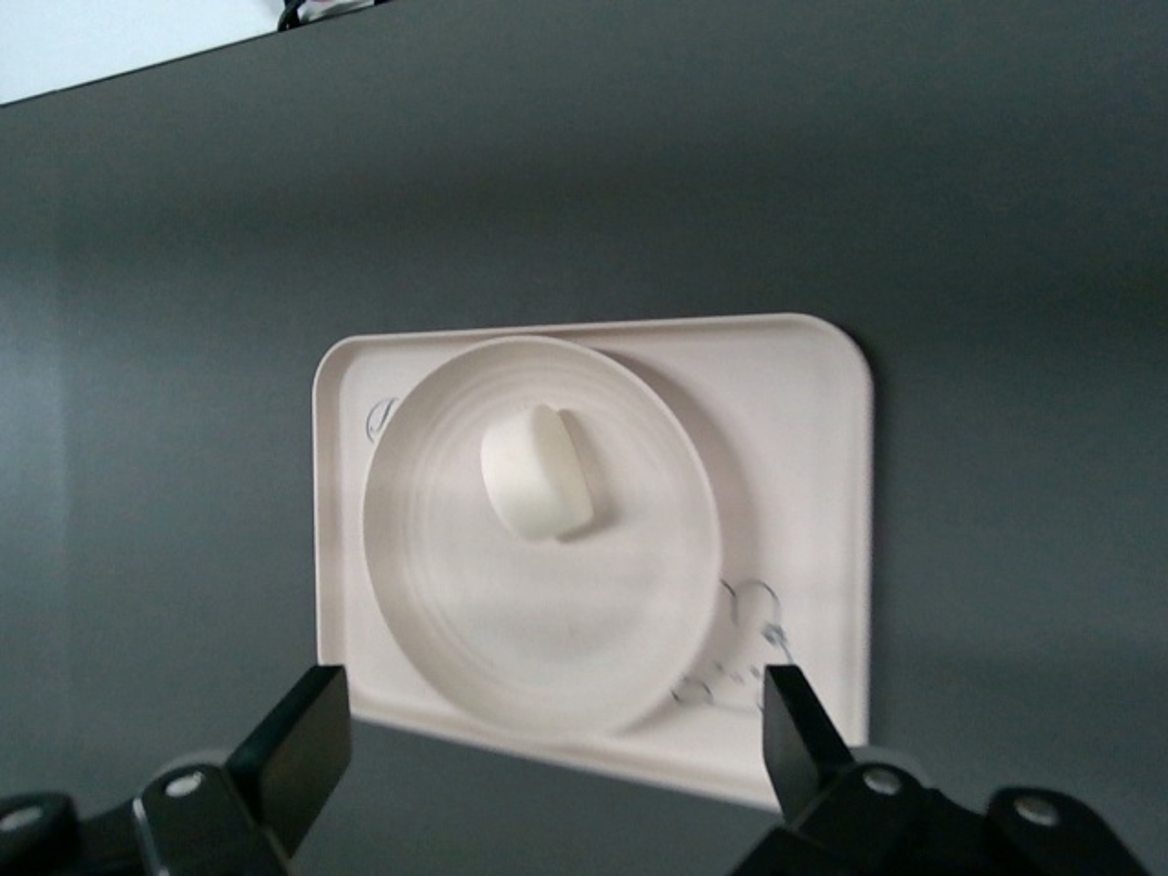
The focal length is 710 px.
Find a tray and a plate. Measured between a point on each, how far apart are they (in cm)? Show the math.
Tray: at (769, 393), depth ≈ 32.3 cm
Plate: at (561, 637), depth ≈ 36.9 cm
Difference across the image ≈ 15.8 cm
Depth difference = 36.9 - 32.3 = 4.6 cm
Distance = √(difference across the image² + depth difference²) = √(15.8² + 4.6²) = 16.5 cm
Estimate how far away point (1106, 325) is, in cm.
27.6
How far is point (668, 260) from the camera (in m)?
0.341
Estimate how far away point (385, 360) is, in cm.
40.4
